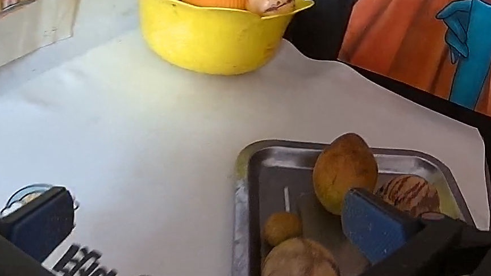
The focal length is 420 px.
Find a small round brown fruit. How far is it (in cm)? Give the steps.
Pixel: (283, 226)
Edges: (263, 234), (300, 219)
Size in the image = √((300 − 263)² + (234 − 219)²) = 40 px
Real size ≈ 2.8 cm
Distance = focal length × real size / size in the image = 420 × 2.8 / 40 = 29.4 cm
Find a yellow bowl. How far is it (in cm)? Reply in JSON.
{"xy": [198, 40], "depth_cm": 42.9}
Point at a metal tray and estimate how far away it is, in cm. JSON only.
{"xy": [271, 170], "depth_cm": 35.5}
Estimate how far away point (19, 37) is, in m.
0.378
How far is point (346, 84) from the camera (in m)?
0.514
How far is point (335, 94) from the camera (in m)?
0.490
